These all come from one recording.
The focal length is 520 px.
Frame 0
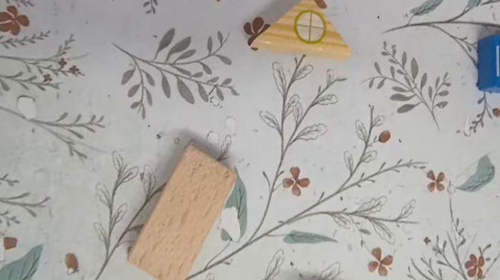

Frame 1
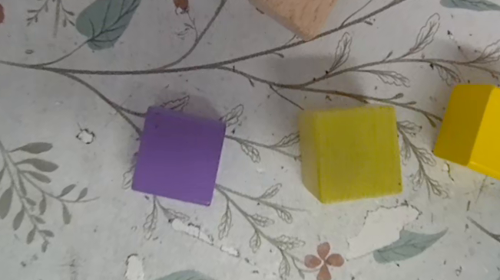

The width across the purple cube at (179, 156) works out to 1.2 inches.
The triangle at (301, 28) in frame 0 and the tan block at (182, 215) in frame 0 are 4.4 inches apart.
